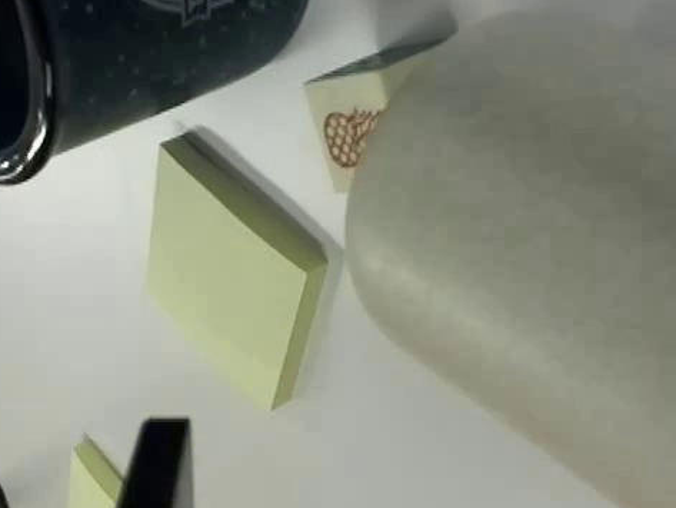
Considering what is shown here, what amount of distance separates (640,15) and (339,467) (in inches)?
8.88

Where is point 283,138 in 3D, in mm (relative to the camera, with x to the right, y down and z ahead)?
(-18, -37, 339)

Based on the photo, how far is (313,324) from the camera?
0.37 m

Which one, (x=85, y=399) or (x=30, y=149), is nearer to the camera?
(x=30, y=149)

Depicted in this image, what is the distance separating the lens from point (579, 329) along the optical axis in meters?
0.17

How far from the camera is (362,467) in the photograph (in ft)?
1.28

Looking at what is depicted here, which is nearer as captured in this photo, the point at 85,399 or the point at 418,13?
the point at 418,13

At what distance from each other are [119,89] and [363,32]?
0.07m

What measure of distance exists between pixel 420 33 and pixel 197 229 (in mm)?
137

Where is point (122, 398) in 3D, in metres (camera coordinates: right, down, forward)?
(-0.110, 0.073, 0.523)

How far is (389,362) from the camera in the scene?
1.145ft

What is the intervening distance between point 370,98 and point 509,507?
0.497 ft

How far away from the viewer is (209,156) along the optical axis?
37.5cm

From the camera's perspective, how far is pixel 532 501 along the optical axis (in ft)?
1.07

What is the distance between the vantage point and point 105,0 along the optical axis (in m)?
0.25

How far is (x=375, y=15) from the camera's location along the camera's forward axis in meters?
0.29

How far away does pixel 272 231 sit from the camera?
0.36 metres

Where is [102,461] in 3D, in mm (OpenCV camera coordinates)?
(-133, 117, 577)

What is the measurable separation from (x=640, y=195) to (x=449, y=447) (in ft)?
0.64

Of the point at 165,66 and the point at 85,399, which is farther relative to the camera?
the point at 85,399
